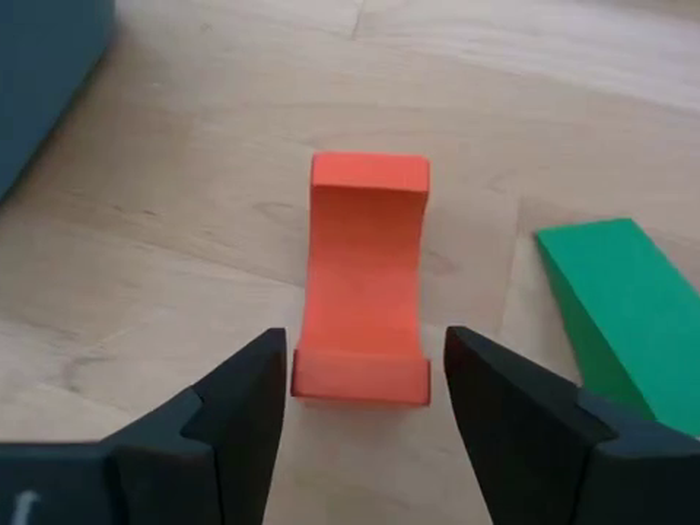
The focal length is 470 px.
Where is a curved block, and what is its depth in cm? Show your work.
Position in the image: (363, 277)
Edges: (359, 401), (374, 154)
Size in pixels = √((374 − 359)² + (401 − 154)²) = 247 px
Actual size ≈ 5.9 cm
Depth = focal length × actual size / size in pixels = 470 × 5.9 / 247 = 11.2 cm
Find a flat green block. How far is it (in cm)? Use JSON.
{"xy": [646, 315], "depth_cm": 11.4}
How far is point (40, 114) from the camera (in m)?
0.141
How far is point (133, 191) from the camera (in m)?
0.148
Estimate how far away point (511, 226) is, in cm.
13.9
